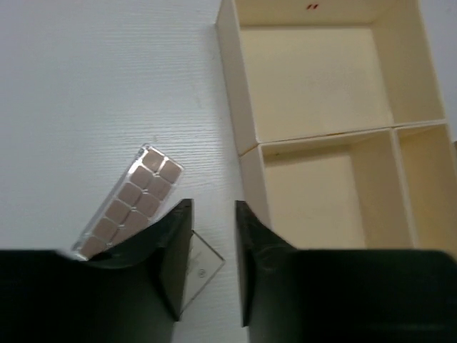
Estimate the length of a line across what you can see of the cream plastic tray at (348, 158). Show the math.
Physical size: about 23.5 cm
Edges: (233, 127), (447, 127)
Size in pixels = 447 - 233 = 214 px
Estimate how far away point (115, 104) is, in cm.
30.0
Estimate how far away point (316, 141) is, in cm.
28.1
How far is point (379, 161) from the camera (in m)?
0.307
